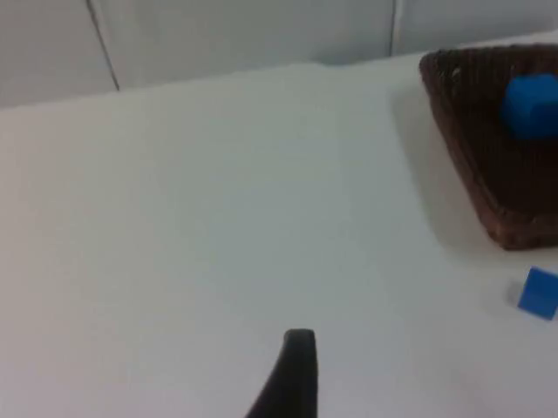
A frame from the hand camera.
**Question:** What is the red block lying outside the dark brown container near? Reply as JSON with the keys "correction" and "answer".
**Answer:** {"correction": "The block outside the container is blue, not red.", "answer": "It is near the right edge of the photo, below the container."}

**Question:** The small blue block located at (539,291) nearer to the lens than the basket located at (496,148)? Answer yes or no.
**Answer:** yes

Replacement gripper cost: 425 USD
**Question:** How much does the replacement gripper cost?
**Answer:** The replacement gripper costs 425 USD.

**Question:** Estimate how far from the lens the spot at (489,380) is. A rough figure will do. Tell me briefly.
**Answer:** Somewhere near 17 in.

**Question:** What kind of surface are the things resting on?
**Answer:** A plain white tabletop

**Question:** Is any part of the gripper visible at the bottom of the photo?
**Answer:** Yes, a dark part is.

